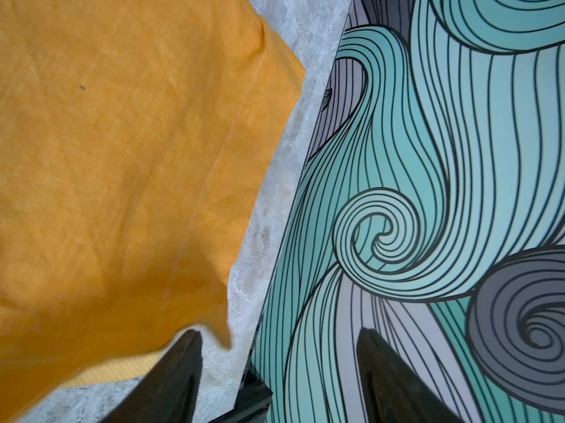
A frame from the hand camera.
### Let me know the depth of the pillowcase at <79, 164>.
[A] 0.123m
[B] 0.075m
A

### Can you tell how far pixel <493, 216> is from the camera?
[A] 0.386m
[B] 0.659m
[C] 1.125m
[D] 0.226m
D

### Pixel <141, 220> is how far from the camera?
[A] 0.232m
[B] 0.153m
[C] 0.101m
[D] 0.067m
B

### camera to pixel <72, 243> distance pls
[A] 0.128m
[B] 0.029m
[C] 0.061m
[D] 0.271m
A

### please estimate depth for pixel <162, 404>
[A] 0.070m
[B] 0.032m
A

### I'm trying to tell which is farther from the camera, pixel <229, 166> or pixel <290, 396>.
[A] pixel <229, 166>
[B] pixel <290, 396>
B

### Tell me the distance from the camera to pixel <277, 270>.
[A] 0.593m
[B] 0.349m
[C] 1.009m
B

